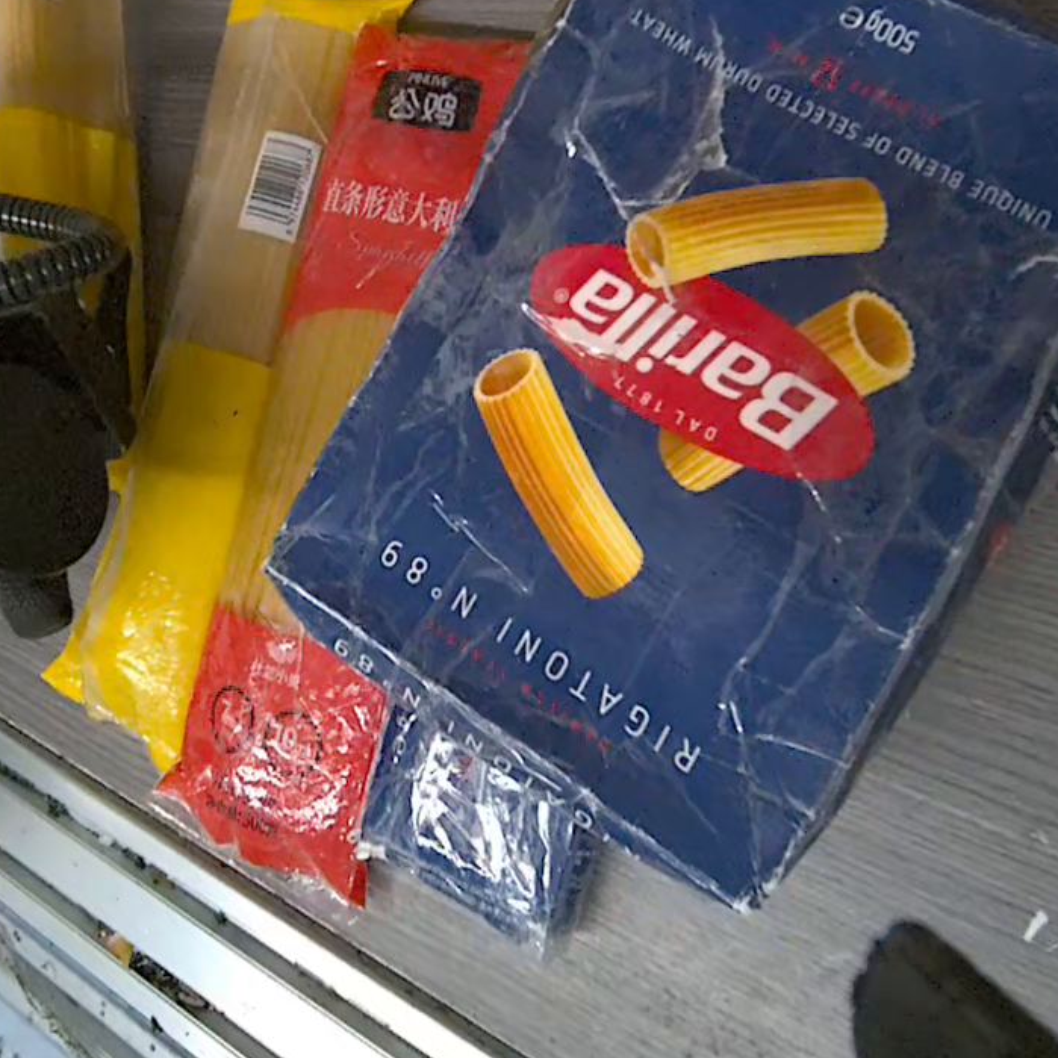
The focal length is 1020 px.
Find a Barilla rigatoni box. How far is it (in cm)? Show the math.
Location: (690, 448)
Edge pixels: (455, 235), (1004, 524)
Apparent span = sqrt((1004 - 455)^2 + (524 - 235)^2) = 620 px
Actual span: about 14.0 cm
Distance = focal length * actual span / apparent span = 1020 * 14.0 / 620 = 23.0 cm
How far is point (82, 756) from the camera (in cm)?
43.5
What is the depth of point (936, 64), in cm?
24.1
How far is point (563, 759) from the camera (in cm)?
23.6
